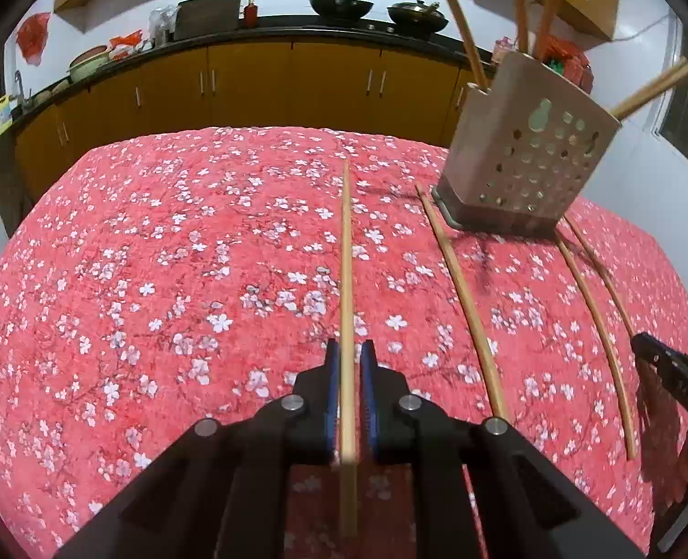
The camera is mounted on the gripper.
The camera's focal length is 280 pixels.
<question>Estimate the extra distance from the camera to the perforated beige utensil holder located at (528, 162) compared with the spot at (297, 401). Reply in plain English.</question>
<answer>Something like 76mm.</answer>
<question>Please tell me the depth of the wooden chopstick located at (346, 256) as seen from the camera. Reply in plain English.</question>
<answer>Approximately 161mm.</answer>
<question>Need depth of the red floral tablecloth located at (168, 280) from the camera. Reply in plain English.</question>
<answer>The depth is 141mm.</answer>
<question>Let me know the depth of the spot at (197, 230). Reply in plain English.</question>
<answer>Somewhere near 169mm.</answer>
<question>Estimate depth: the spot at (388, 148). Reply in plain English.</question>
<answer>Maybe 275mm.</answer>
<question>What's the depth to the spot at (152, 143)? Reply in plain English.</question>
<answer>About 254mm from the camera.</answer>
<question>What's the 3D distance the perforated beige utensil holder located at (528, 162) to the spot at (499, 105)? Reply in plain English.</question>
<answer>approx 51mm</answer>
